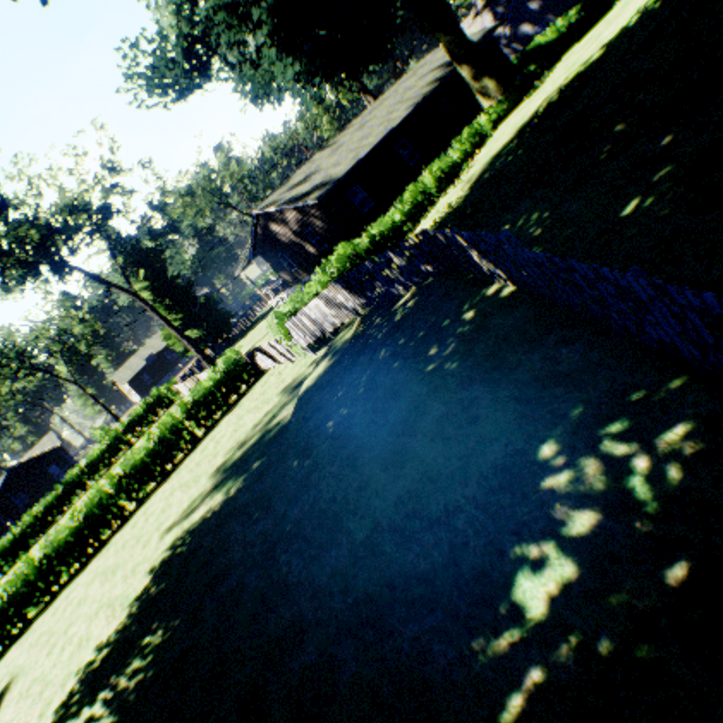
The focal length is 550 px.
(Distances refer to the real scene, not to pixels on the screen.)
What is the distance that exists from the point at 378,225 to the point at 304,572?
17.4 metres

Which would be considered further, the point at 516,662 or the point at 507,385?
the point at 507,385

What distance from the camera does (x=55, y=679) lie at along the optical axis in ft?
46.7

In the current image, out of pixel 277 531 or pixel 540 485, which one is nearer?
pixel 540 485

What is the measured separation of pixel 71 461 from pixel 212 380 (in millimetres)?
51190

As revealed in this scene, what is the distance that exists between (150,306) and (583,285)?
1422 inches

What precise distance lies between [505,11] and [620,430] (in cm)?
6286

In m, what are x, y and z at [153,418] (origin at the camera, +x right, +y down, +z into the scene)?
(-19.13, 5.21, 48.99)

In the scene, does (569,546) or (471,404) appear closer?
(569,546)

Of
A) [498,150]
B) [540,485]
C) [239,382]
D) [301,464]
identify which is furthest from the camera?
[239,382]

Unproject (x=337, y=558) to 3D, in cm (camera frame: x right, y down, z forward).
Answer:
(-40, 304, 870)

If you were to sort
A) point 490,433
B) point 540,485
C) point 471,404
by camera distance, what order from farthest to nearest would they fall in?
point 471,404 → point 490,433 → point 540,485

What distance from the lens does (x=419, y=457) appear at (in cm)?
873

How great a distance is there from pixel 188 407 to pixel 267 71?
19874mm

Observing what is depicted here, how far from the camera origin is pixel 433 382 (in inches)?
384

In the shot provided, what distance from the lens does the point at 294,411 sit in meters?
16.4

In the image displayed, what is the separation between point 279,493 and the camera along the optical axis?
41.6 ft

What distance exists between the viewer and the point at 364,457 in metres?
10.1

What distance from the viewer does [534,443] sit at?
7005 mm

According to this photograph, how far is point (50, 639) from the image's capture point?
17.6 m

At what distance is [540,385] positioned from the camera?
7766 millimetres

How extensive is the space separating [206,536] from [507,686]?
10659mm

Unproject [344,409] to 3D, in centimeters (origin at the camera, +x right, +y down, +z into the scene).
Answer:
(-43, 109, 1275)
